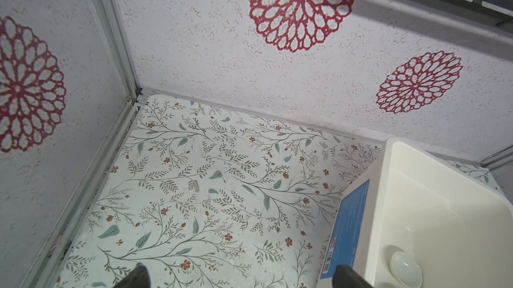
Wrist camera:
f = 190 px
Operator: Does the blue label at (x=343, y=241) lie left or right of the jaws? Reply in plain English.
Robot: Right, as far as I can tell.
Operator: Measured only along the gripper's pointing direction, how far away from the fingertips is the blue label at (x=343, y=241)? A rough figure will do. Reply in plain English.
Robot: Around 194 millimeters forward.
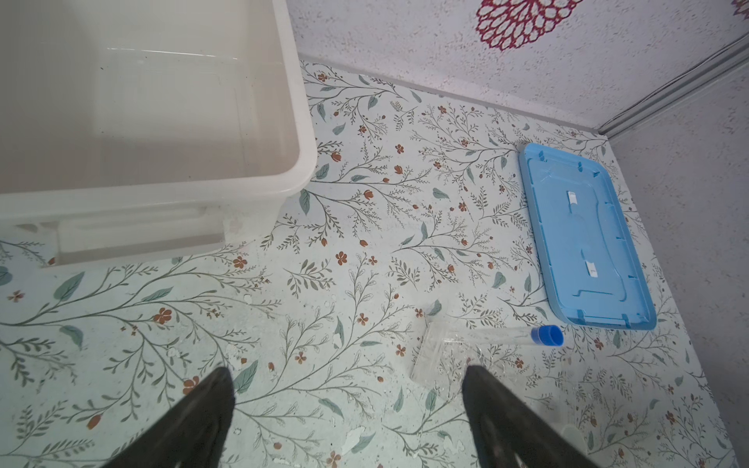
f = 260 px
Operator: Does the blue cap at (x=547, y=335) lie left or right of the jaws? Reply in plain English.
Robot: Right, as far as I can tell.
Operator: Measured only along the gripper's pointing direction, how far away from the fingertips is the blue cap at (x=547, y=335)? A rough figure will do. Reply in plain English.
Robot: Around 94 millimeters forward.
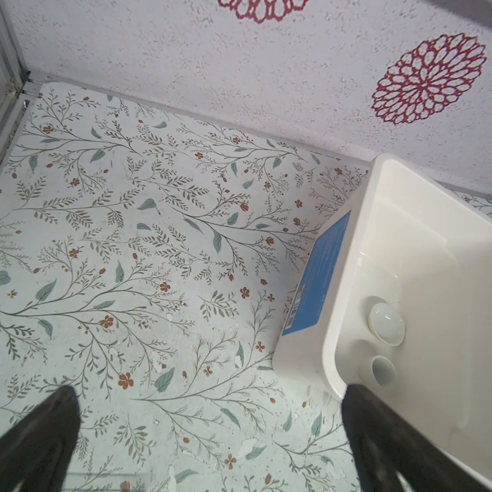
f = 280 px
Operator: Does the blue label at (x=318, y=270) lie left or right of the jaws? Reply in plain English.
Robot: Right, as far as I can tell.
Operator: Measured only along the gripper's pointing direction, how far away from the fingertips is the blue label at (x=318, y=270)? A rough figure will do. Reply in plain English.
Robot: Around 285 millimeters forward.
